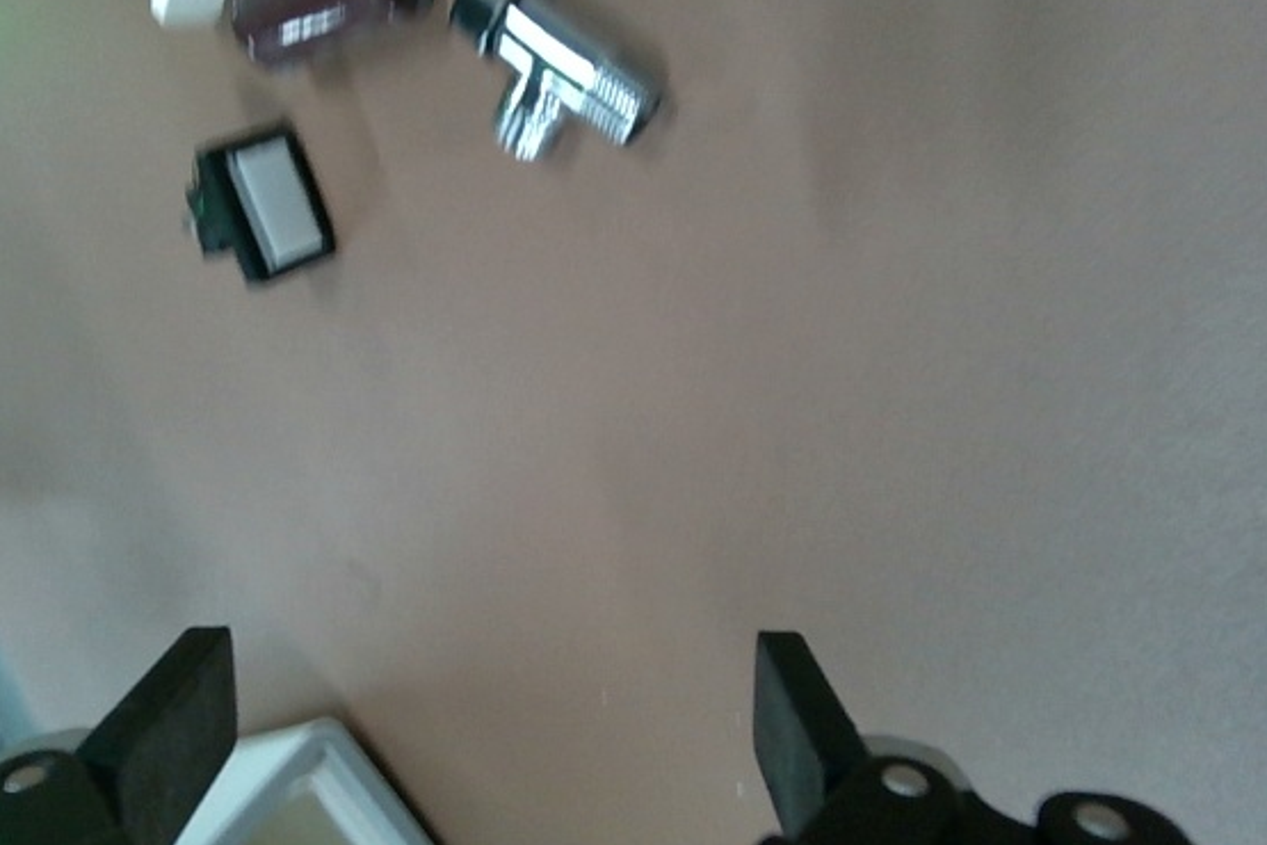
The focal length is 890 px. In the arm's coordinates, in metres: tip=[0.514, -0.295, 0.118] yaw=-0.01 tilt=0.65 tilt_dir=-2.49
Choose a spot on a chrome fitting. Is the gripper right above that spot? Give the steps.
Chrome fitting: pixel (555, 74)
Where the gripper would land: (729, 391)
Offset right in the image: about -0.046 m
Offset up in the image: about 0.091 m
Image right, in the arm's axes = (cos(yaw), sin(yaw)) = (cos(-0.01), sin(-0.01)) = (1.000, -0.010)
Image up, in the arm's axes = (-sin(yaw), cos(yaw)) = (0.010, 1.000)
Move = offset right * image right + offset up * image up = -0.046 * (1.000, -0.010) + 0.091 * (0.010, 1.000) = (-0.045, 0.091) m
Target = tip + move = (0.514, -0.295) + (-0.045, 0.091) = (0.469, -0.204) m
Distance to move = sqrt((-0.045)^2 + 0.091^2) = 0.102 m
Lined up (within 0.02 m)? 0.102 >= 0.02, so no
